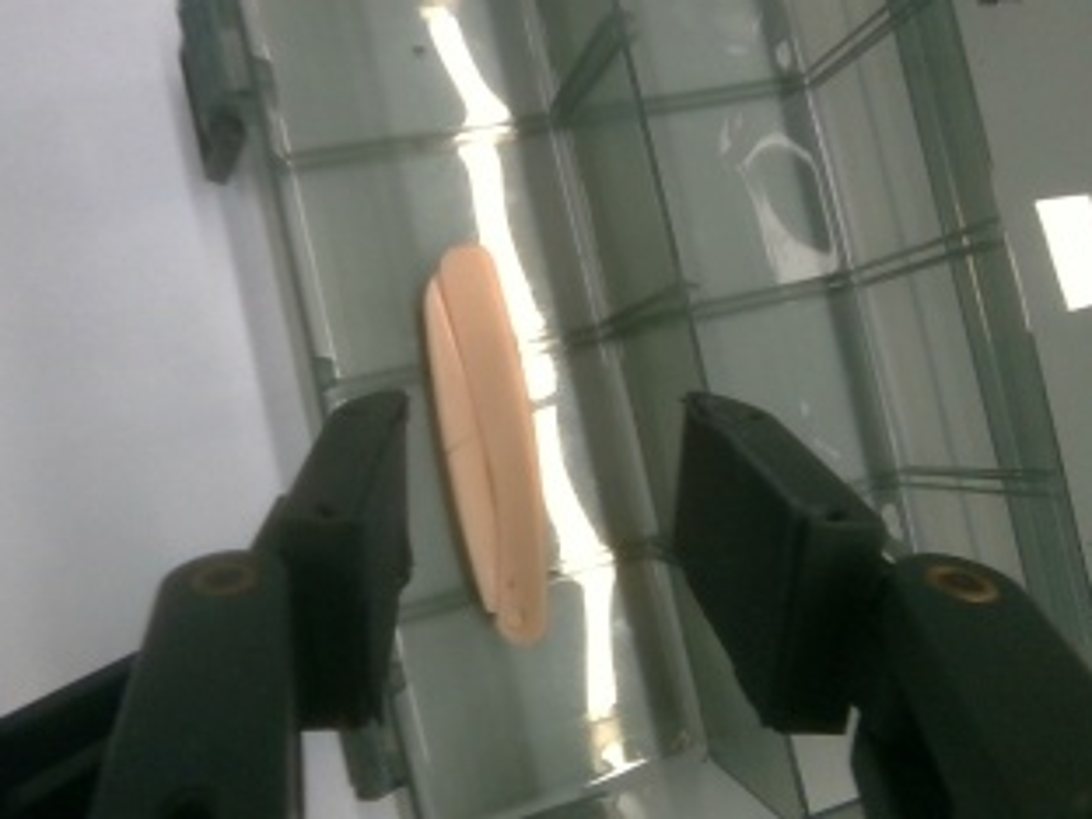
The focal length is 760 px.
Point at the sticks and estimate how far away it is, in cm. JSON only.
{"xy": [488, 439], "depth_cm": 15.1}
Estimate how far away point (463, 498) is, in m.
0.151
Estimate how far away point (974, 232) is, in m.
0.148
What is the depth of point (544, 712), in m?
0.162
